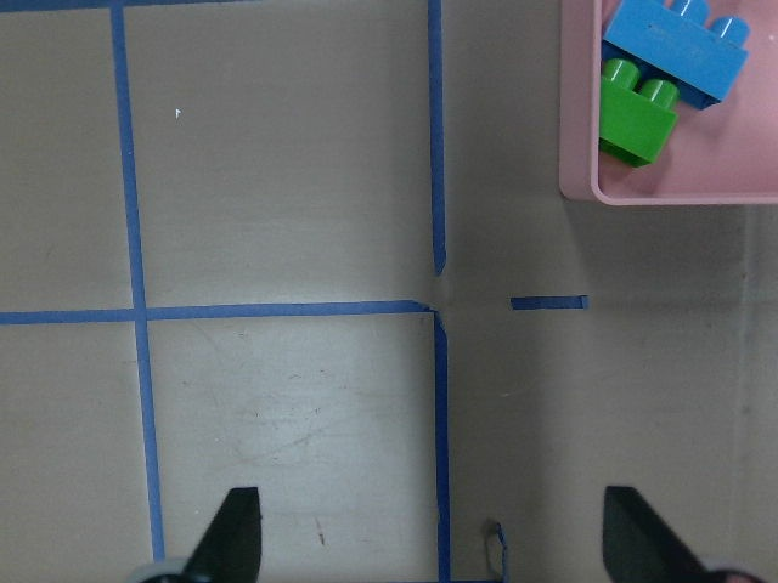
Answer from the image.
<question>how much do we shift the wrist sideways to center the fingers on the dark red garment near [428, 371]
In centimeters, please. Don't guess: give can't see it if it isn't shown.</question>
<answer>can't see it</answer>
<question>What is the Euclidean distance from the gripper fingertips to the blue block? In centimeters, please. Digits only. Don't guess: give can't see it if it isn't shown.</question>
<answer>37.2</answer>
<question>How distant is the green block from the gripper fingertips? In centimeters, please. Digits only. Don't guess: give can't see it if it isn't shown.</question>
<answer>33.8</answer>
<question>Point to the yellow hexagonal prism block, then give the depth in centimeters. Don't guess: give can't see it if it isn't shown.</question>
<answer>can't see it</answer>
